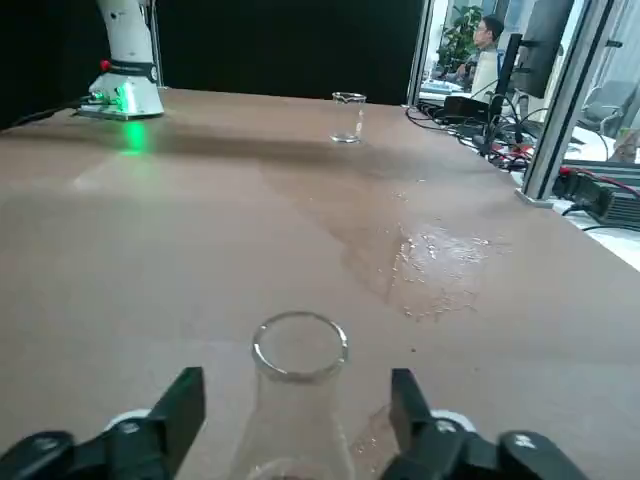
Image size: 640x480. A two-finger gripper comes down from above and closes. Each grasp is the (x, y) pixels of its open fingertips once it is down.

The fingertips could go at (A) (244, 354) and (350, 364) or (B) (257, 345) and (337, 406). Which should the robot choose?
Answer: A

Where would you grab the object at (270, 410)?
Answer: [[241, 369], [353, 377]]

